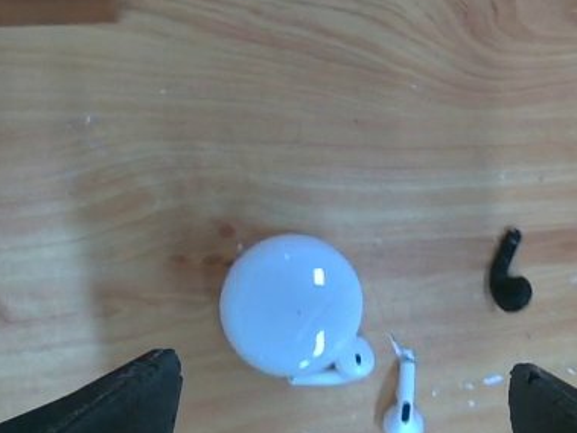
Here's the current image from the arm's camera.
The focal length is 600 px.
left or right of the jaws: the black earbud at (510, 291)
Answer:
Right.
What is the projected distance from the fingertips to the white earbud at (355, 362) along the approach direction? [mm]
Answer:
41 millimeters.
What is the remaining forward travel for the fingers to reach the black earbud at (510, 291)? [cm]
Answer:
7.0 centimeters.
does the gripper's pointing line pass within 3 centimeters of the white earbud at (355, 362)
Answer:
No.
